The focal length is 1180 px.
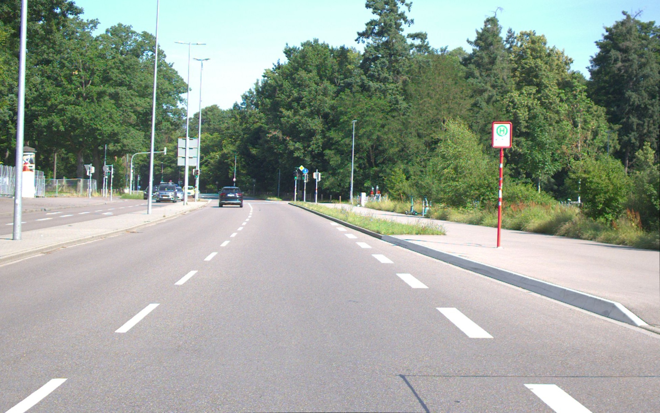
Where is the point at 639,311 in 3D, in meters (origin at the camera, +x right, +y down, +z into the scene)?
(3.74, 1.30, 14.14)

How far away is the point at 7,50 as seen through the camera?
58.0 meters

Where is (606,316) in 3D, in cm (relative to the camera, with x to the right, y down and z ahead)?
(351, 143, 1480)

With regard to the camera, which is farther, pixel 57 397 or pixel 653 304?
pixel 653 304

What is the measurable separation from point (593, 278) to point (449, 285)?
237 centimetres

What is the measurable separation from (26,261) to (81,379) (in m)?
14.5

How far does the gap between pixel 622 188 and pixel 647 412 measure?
1279 inches

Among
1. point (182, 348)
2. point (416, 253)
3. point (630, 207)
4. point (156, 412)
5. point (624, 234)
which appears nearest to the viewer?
point (156, 412)

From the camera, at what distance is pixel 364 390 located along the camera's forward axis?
29.6 ft

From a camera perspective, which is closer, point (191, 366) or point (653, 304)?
point (191, 366)

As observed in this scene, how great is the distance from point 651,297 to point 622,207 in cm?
2508

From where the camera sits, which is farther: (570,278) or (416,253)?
(416,253)

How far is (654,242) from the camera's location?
3321 centimetres

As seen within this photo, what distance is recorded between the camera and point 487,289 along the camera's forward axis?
60.4 feet

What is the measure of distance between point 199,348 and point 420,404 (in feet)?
11.2

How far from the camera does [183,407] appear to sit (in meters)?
8.24

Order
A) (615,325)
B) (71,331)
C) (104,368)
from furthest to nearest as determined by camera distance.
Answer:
(615,325)
(71,331)
(104,368)

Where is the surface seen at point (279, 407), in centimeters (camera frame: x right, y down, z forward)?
(-34, 143, 827)

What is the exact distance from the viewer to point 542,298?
17.1 metres

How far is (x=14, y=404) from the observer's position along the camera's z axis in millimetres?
8260

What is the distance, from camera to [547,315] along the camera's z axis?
14.8 meters

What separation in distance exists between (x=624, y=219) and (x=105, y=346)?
3162 cm

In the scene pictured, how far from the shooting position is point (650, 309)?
14.3 m
